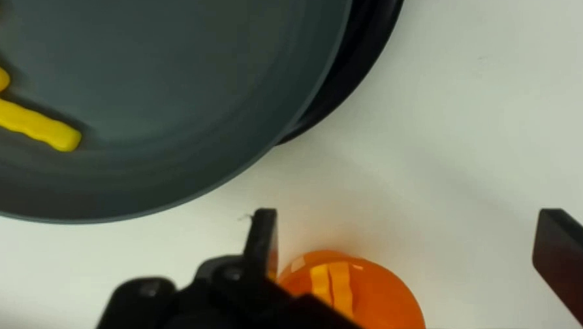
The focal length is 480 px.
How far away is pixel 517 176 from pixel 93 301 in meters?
0.26

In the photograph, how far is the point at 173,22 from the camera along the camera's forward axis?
0.829 feet

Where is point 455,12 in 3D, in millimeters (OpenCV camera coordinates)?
(99, -92, 285)

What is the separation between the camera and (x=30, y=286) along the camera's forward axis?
27.7cm

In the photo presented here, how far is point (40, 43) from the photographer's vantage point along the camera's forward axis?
0.25 meters

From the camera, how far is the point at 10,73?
9.52 inches

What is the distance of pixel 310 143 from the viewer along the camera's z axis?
0.931 ft

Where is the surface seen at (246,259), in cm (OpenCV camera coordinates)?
(-1.2, 2.5, 12.7)

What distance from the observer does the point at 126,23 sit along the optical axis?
25.1 centimetres

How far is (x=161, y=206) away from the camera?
0.716 feet

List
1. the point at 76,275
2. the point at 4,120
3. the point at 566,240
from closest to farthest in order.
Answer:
1. the point at 566,240
2. the point at 4,120
3. the point at 76,275

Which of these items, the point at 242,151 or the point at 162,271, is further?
the point at 162,271

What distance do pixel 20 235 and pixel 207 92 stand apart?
134 millimetres

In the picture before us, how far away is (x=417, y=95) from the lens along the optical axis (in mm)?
286

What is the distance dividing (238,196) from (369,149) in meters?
0.08

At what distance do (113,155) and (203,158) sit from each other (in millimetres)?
46

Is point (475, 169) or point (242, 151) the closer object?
point (242, 151)
